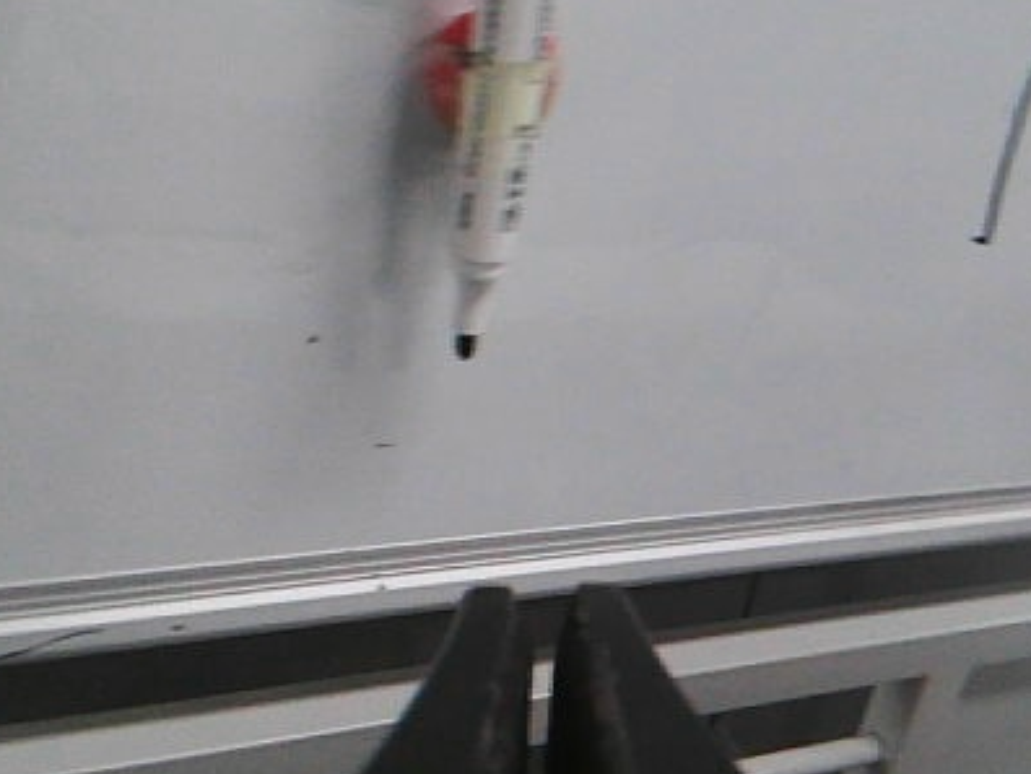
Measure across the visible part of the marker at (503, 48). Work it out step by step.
Physical size ≈ 1.5 cm
Opposite edges: (475, 45), (552, 55)
Apparent size = sqrt((552 - 475)^2 + (55 - 45)^2) = 78 px
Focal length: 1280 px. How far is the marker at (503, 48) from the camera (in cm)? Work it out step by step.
Distance = focal length * physical size / apparent size = 1280 * 1.5 / 78 = 24.6 cm
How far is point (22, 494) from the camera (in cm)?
27.1
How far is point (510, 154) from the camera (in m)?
0.253
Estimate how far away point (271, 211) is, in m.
0.265
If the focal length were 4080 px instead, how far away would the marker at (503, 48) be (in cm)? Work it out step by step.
Distance = focal length * physical size / apparent size = 4080 * 1.5 / 78 = 78.5 cm
